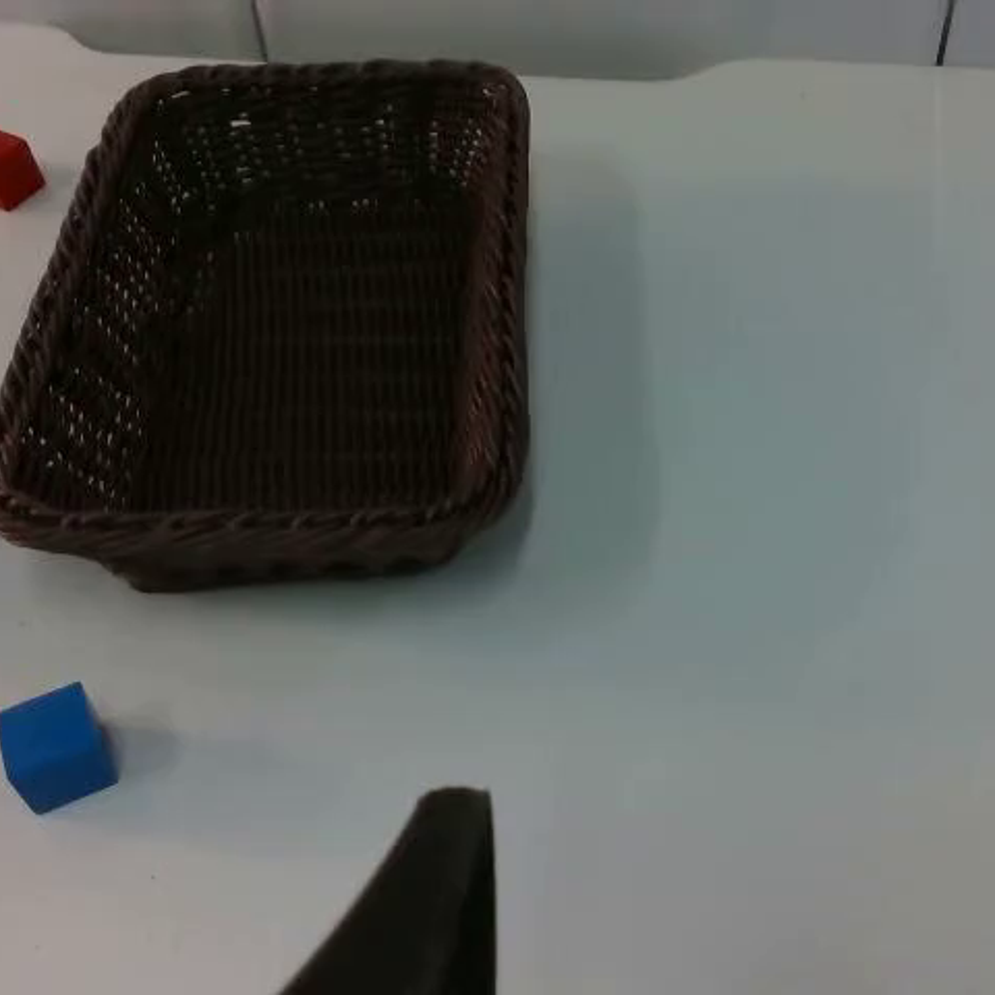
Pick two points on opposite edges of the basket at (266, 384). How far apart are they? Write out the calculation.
Real span ≈ 18.9 cm
Edge pixels: (23, 326), (521, 326)
Span in the image = 521 − 23 = 498 px
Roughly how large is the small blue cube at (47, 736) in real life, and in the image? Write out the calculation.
Real span ≈ 3.7 cm
Edge pixels: (32, 698), (74, 800)
Span in the image = √((74 − 32)² + (800 − 698)²) = 110 px
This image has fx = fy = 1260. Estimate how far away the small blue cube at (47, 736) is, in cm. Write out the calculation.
Depth = focal length × real span / span in the image = 1260 × 3.7 / 110 = 42.4 cm
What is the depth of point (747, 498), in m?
0.510
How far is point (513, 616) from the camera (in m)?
0.477
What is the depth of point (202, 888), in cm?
41.1
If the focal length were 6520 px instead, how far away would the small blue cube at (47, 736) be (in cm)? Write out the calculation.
Depth = focal length × real span / span in the image = 6520 × 3.7 / 110 = 219.3 cm
